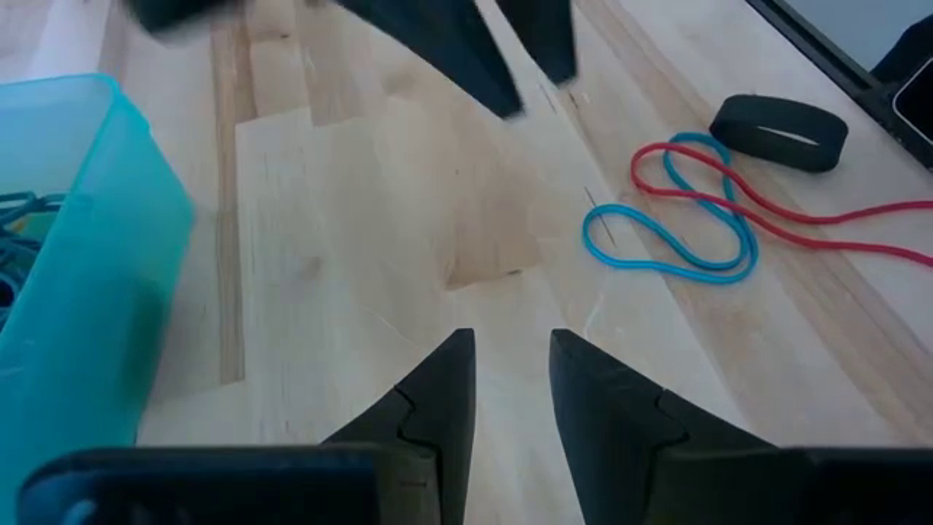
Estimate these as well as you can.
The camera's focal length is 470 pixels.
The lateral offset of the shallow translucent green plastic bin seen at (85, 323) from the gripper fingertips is 5.6 inches to the left.
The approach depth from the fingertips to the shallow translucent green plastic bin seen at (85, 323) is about 1.8 inches.
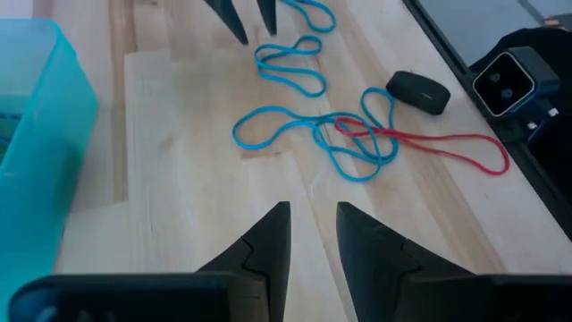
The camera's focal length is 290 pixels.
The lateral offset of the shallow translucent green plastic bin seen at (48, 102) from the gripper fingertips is 6.5 inches to the left.
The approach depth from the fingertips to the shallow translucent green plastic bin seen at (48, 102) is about 3.5 inches.
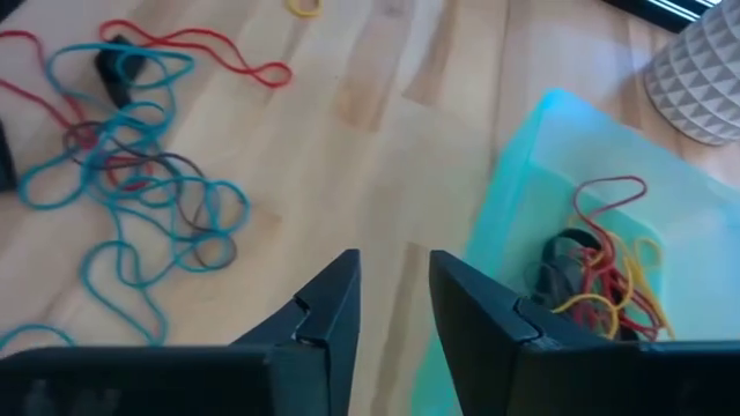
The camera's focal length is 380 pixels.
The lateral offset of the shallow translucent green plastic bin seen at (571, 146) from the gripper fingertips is 6.1 inches to the right.
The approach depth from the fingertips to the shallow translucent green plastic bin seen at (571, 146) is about 8.2 inches.
